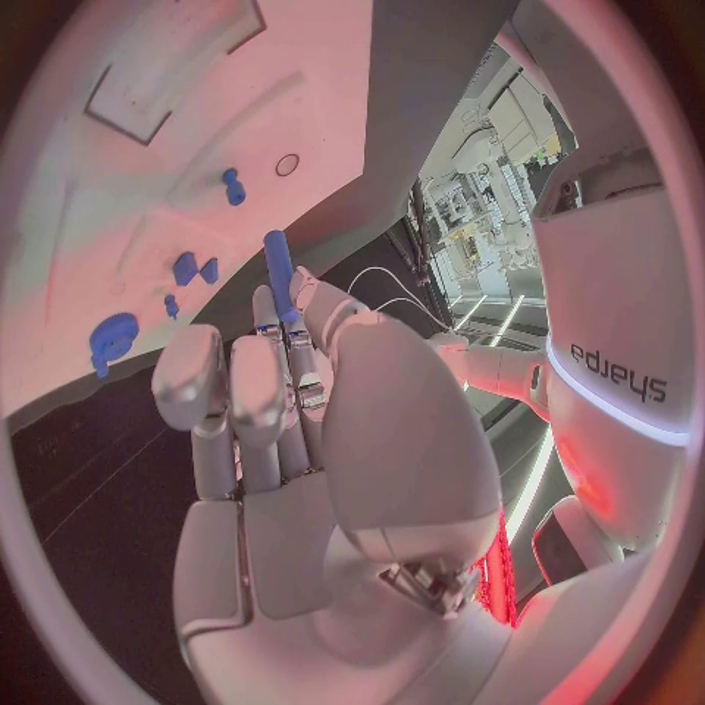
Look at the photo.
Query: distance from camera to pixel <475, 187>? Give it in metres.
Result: ~2.204 metres
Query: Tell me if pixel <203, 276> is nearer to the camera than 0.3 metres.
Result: yep
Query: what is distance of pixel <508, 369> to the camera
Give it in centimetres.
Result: ~34.4 centimetres
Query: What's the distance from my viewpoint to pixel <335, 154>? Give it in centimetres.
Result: ~16.7 centimetres
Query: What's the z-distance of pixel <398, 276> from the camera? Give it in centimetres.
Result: ~69.8 centimetres
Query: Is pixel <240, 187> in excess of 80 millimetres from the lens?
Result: yep
